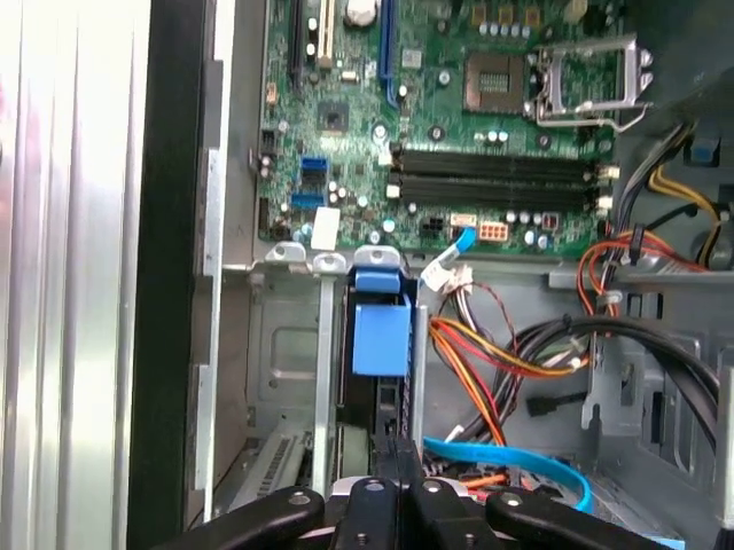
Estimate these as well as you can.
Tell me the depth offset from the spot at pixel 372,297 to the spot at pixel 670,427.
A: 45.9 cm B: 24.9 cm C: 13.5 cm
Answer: C
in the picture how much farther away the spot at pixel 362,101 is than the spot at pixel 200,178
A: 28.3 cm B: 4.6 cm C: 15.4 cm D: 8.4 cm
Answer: C
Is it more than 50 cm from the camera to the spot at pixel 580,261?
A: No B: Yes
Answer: A
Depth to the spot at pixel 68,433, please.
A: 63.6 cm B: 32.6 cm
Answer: B
